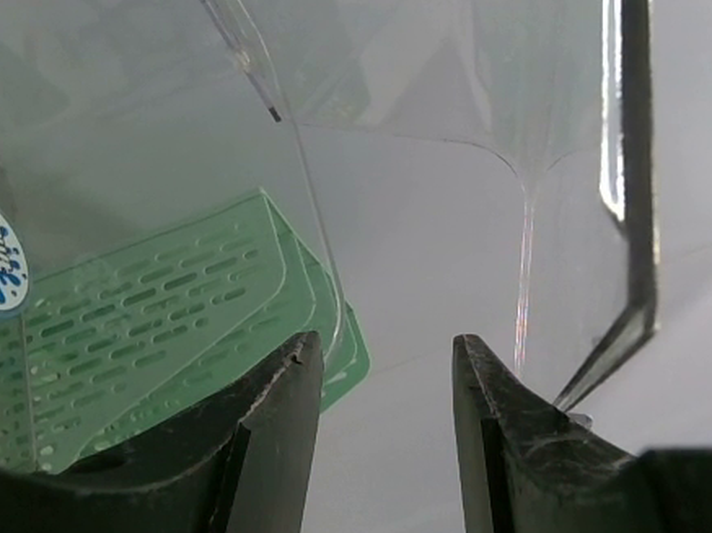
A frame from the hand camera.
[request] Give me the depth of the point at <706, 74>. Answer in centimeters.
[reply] The camera is 66.3 cm from the point at <706, 74>.
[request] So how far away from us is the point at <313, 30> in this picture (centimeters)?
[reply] 49.2 cm or so.
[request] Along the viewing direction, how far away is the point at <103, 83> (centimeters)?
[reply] Estimated at 48.5 cm.
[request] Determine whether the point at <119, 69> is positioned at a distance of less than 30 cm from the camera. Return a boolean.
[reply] False
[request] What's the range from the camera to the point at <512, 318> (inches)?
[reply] Roughly 41.1 in from the viewpoint.
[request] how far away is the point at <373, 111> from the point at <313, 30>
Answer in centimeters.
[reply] Around 10.8 cm, point to point.
